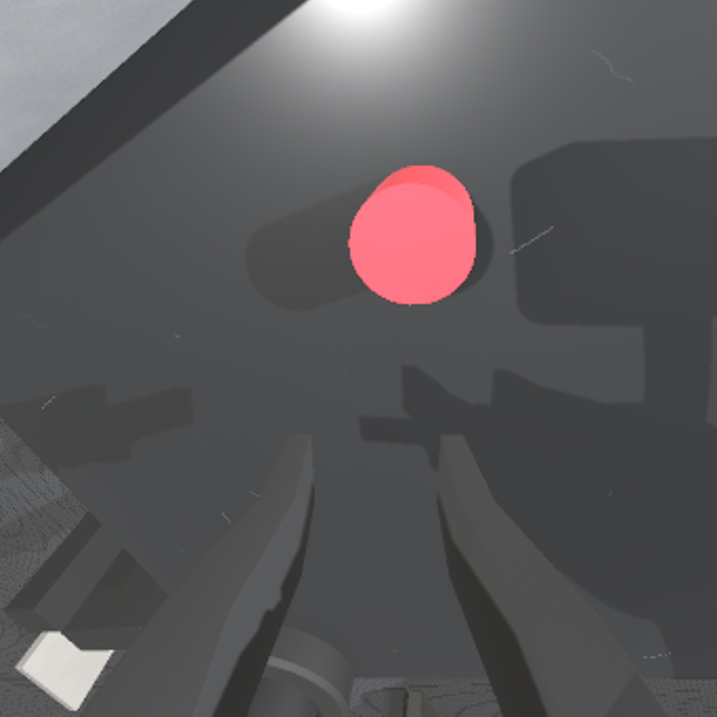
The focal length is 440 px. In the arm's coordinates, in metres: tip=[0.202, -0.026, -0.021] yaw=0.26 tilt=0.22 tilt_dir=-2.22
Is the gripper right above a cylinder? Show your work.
Cylinder: pixel (414, 235)
Where the gripper would land: (409, 320)
Gap right in the picture ≈ 0.003 m
Gap up in the picture ≈ 0.039 m
Picture right, in the arm's axes = (cos(yaw), sin(yaw)) = (cos(0.26), sin(0.26)) = (0.966, 0.257)
Picture up, in the arm's axes = (-sin(yaw), cos(yaw)) = (-0.257, 0.966)
Move = gap right × picture right + gap up × picture up = 0.003 × (0.966, 0.257) + 0.039 × (-0.257, 0.966) = (-0.007, 0.038) m
Target = tip + move = (0.202, -0.026) + (-0.007, 0.038) = (0.195, 0.012) m
Length of the move = √((-0.007)² + 0.038²) = 0.039 m
Lined up (within 0.02 m)? 0.039 ≥ 0.02, so no
